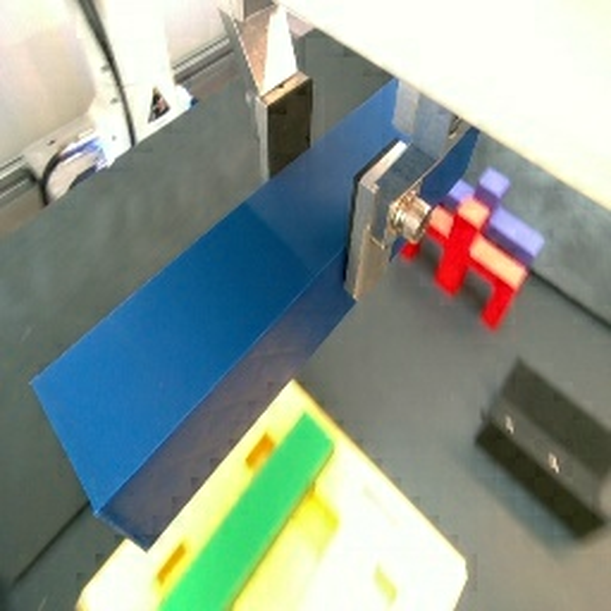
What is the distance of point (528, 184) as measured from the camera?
1.854 feet

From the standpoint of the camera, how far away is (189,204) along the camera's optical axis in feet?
1.46

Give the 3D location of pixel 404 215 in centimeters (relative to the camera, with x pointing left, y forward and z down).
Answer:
(-3.4, 12.1, -2.2)

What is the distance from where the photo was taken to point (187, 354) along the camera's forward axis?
0.392 ft

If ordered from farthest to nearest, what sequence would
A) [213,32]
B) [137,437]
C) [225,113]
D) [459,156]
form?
[213,32], [225,113], [459,156], [137,437]

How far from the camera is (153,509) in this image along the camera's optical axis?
0.393ft

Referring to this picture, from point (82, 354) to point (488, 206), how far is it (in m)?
0.49

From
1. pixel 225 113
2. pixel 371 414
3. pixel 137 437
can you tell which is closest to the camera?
pixel 137 437

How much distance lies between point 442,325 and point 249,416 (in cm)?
41.0

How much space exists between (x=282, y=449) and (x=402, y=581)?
0.13 metres

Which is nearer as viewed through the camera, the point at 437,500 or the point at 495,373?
the point at 437,500

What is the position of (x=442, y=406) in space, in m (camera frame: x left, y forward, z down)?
(-0.171, 0.441, 0.088)

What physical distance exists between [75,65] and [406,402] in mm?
786

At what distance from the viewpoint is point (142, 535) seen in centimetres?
12.2

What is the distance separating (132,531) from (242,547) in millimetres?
202

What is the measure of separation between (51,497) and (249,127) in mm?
384

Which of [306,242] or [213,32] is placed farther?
[213,32]

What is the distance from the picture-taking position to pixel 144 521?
0.12 meters

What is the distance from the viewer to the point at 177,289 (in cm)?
13.1

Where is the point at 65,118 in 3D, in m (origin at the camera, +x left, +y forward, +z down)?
(0.477, 0.759, -0.293)

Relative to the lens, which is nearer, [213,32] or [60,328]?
[60,328]

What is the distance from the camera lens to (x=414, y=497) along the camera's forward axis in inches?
15.48

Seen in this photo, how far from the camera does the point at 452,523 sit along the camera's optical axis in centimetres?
38.1
